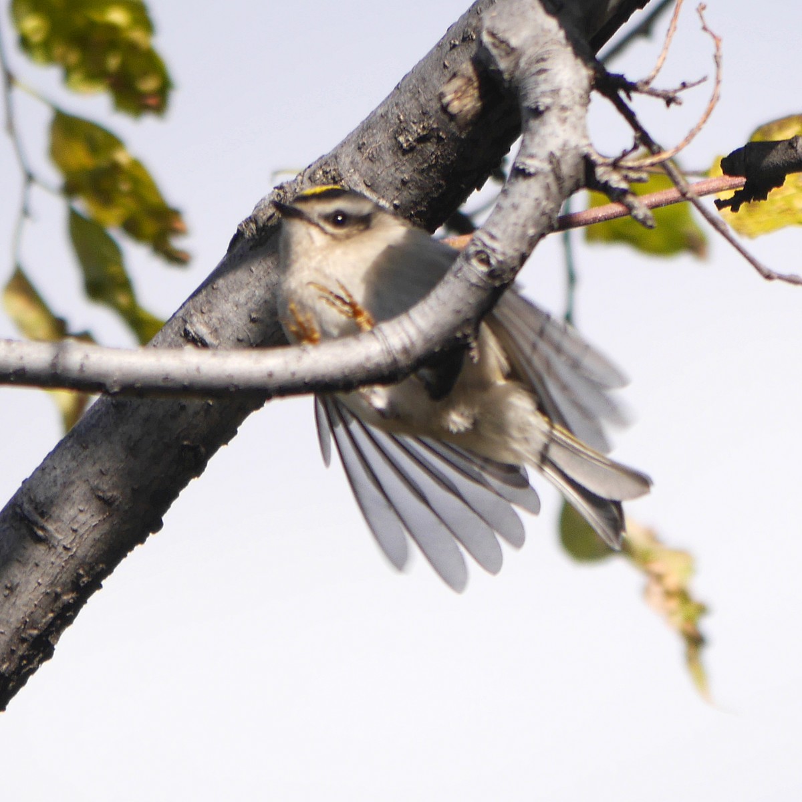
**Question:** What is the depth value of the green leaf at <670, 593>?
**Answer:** 33.2 cm

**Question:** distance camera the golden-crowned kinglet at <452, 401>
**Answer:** 27.3 cm

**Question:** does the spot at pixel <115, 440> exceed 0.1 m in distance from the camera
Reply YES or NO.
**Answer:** YES

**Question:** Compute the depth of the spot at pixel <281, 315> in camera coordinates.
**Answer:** 24.9 cm

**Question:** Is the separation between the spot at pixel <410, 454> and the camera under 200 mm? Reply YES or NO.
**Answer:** NO

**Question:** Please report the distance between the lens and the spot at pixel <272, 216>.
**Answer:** 25.3 cm

